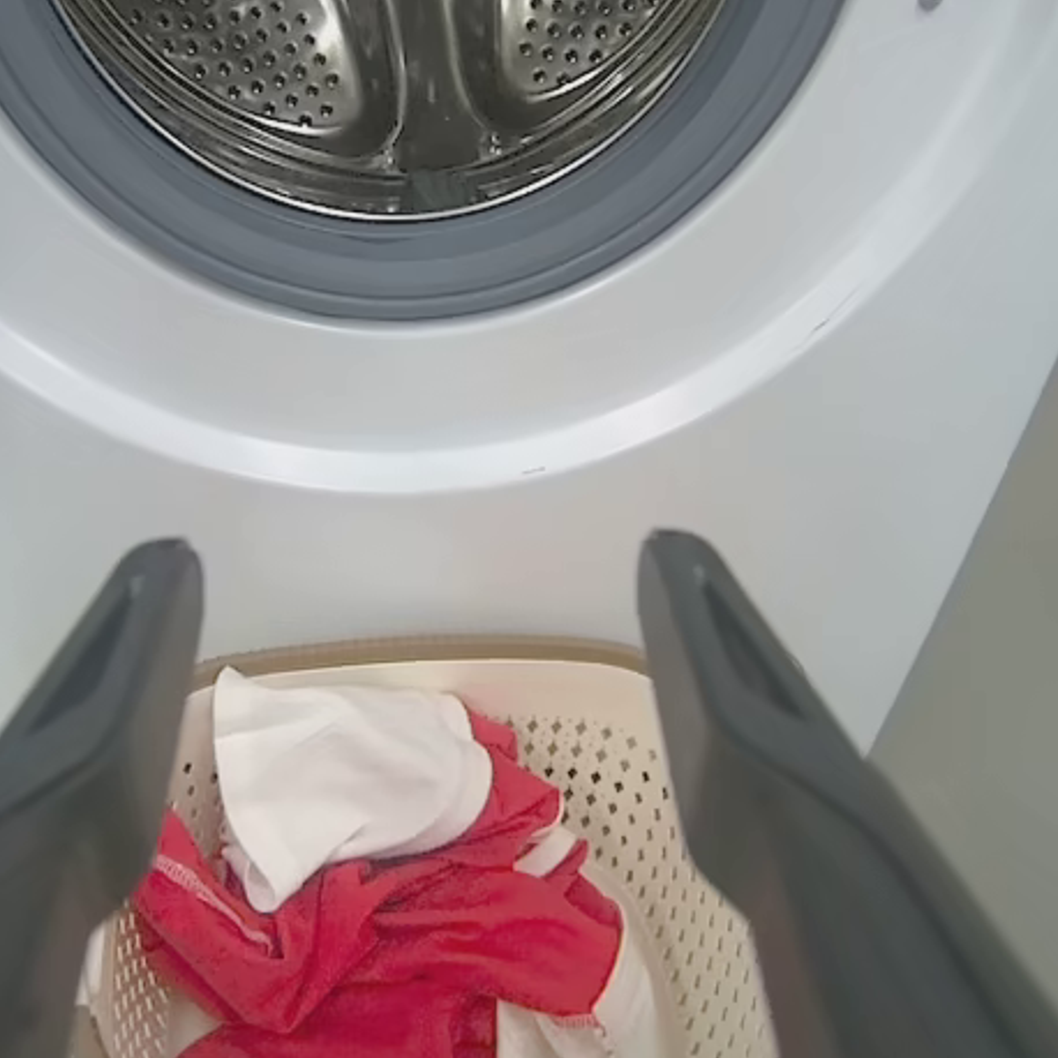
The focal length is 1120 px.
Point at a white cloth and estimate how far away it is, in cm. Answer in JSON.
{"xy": [349, 765], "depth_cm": 51.7}
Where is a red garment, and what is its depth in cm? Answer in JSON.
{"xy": [349, 985], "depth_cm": 50.6}
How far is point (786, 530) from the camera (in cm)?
53.3
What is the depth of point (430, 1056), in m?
0.479
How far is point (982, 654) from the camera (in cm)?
81.8
